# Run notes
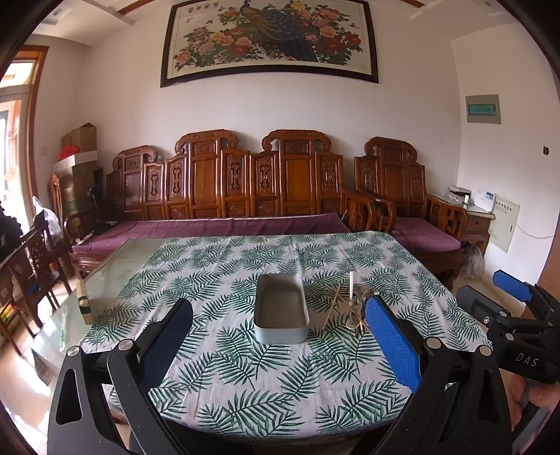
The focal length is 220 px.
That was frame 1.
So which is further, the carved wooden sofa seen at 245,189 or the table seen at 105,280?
carved wooden sofa
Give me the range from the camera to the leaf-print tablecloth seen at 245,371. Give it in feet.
1.2
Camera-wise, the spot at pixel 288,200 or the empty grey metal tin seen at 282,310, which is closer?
empty grey metal tin seen at 282,310
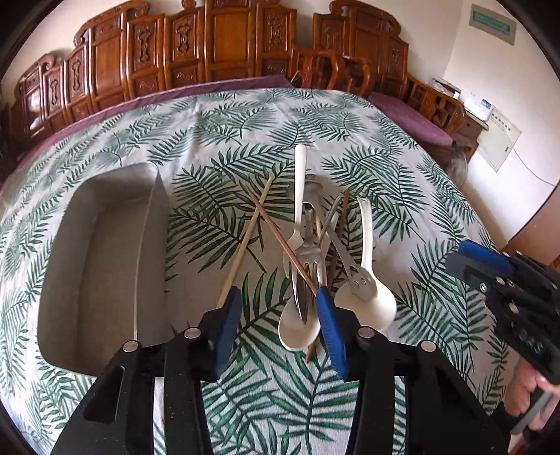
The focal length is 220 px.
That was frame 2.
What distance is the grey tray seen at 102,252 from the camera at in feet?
0.6
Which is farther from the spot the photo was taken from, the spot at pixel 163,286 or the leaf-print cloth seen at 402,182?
leaf-print cloth seen at 402,182
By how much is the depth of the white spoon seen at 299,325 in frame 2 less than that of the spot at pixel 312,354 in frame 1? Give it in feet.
0.8
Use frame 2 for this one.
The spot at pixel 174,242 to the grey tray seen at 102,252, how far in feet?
0.3
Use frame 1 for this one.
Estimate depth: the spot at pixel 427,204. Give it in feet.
5.0
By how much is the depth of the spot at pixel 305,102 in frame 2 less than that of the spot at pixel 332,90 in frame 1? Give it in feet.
3.0
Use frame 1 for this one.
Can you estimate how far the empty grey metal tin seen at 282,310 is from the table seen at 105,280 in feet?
2.2
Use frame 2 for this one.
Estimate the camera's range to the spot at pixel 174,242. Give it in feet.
0.7
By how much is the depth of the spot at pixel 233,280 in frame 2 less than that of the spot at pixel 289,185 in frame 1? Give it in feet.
4.5
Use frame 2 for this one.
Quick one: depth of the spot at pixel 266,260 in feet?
0.7
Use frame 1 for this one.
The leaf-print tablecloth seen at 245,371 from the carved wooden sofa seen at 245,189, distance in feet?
4.5
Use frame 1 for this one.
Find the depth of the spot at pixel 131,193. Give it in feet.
5.0
